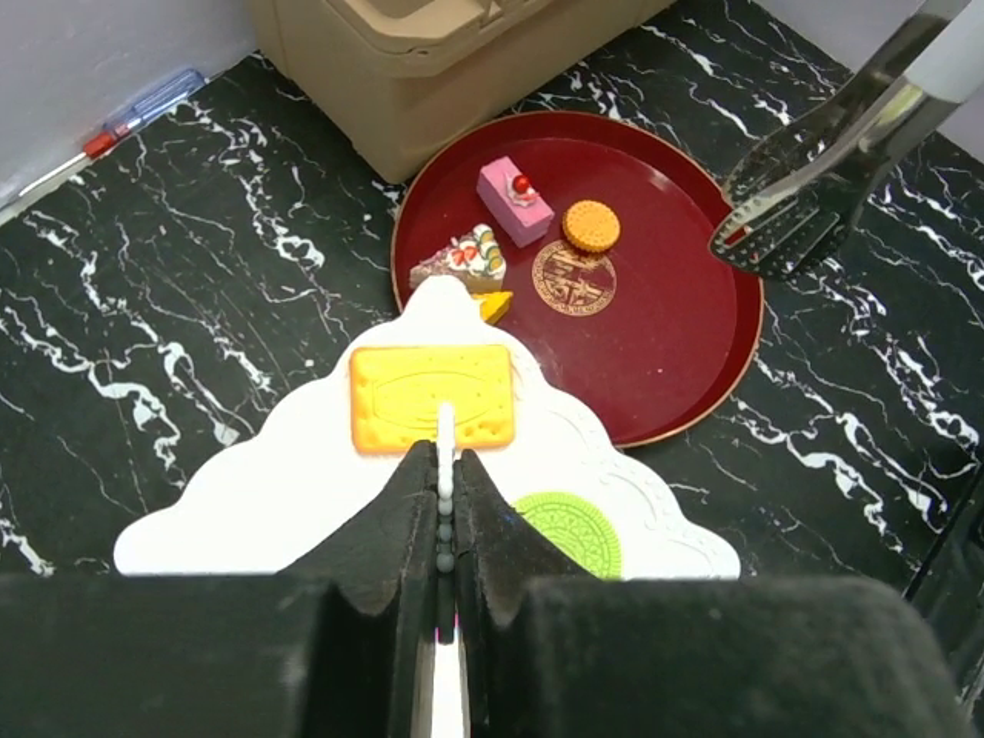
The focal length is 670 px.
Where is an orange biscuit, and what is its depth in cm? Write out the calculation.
Location: (406, 380)
Opposite edges: (351, 401), (512, 397)
Apparent span = sqrt((512 - 351)^2 + (401 - 397)^2) = 161 px
Physical span: about 5.5 cm
Depth = focal length * physical span / apparent span = 670 * 5.5 / 161 = 22.9 cm
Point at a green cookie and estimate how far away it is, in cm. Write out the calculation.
Location: (574, 523)
Opposite edges: (537, 494), (622, 565)
Apparent span = sqrt((622 - 537)^2 + (565 - 494)^2) = 111 px
Physical span: about 3.6 cm
Depth = focal length * physical span / apparent span = 670 * 3.6 / 111 = 21.7 cm
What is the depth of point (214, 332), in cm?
50.7
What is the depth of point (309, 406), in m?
0.230
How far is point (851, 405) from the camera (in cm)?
54.2
